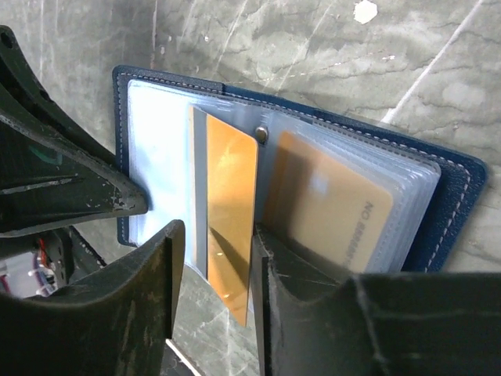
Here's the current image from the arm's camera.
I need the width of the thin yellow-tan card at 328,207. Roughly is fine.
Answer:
About 2 inches
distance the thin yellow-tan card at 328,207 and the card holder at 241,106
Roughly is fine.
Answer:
About 2 inches
